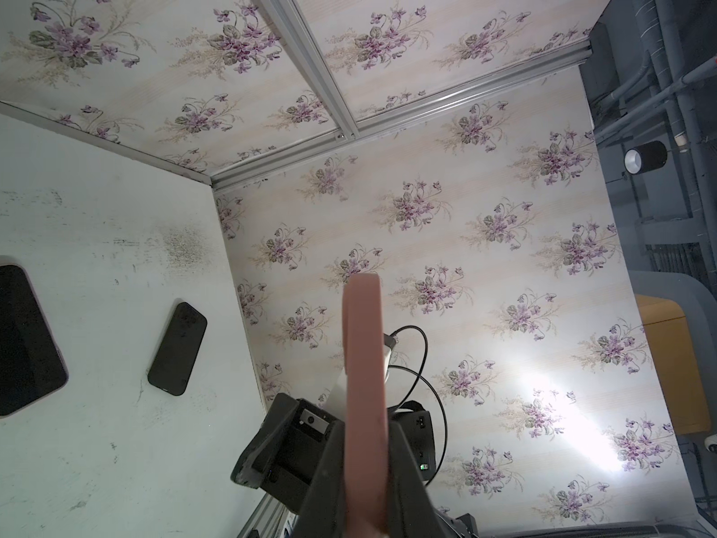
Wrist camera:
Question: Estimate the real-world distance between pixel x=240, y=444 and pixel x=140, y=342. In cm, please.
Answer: 31.6

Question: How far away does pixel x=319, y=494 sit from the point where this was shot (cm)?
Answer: 6.7

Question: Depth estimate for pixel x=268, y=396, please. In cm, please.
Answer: 88.2

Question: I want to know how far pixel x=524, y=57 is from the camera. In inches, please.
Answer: 26.3

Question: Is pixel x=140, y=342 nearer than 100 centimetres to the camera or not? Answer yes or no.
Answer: yes

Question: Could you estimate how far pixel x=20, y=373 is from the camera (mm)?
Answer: 352

